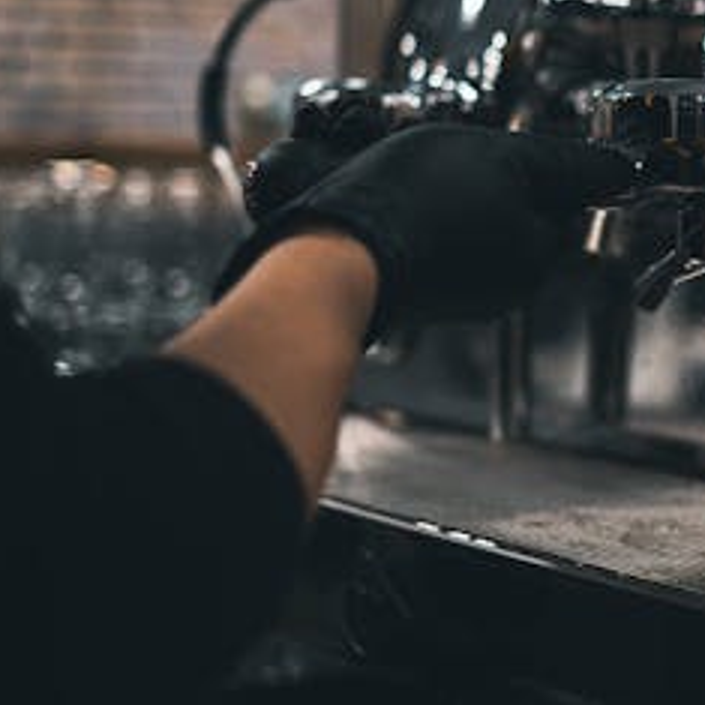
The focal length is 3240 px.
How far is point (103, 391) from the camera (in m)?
1.271
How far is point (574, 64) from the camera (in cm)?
189.7
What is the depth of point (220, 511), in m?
1.268
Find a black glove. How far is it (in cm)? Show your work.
Location: (451, 217)
Edges: (235, 253), (628, 184)
Apparent size = sqrt((628 - 235)^2 + (253 - 184)^2) = 399 px
Real size: about 17.6 cm
Distance = focal length * real size / apparent size = 3240 * 17.6 / 399 = 142.9 cm
